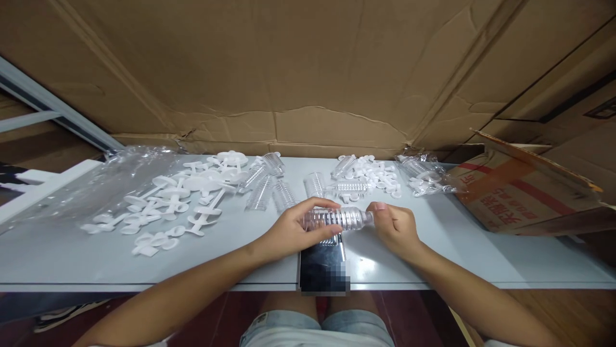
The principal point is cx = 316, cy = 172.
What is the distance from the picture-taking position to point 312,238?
0.185m

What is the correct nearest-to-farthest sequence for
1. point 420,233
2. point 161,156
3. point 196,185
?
point 420,233 → point 196,185 → point 161,156

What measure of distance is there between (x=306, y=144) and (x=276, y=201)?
0.237m

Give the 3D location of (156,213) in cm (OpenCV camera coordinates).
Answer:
(-32.9, 11.2, 31.2)

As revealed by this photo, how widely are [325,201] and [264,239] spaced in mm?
105

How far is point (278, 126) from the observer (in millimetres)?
424

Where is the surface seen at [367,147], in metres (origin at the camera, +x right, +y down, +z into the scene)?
(0.158, -0.101, 0.473)

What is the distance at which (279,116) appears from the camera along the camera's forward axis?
1.320 ft

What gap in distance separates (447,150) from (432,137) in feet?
0.304

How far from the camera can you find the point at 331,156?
48.3 centimetres

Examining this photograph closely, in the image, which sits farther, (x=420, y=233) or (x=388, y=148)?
(x=388, y=148)

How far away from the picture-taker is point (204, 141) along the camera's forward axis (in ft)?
1.475

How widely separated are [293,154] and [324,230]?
34.8 cm

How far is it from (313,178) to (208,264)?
26.4cm

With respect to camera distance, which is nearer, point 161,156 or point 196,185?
point 196,185

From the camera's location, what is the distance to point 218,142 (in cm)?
45.5

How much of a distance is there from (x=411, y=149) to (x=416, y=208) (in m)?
0.242

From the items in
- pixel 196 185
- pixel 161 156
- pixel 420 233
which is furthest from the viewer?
pixel 161 156

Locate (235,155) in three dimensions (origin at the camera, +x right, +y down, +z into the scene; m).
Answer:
(-0.230, -0.065, 0.430)

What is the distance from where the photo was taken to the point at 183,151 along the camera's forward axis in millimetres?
479

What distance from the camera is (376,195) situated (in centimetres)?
37.6

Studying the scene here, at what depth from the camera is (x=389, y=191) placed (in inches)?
14.91
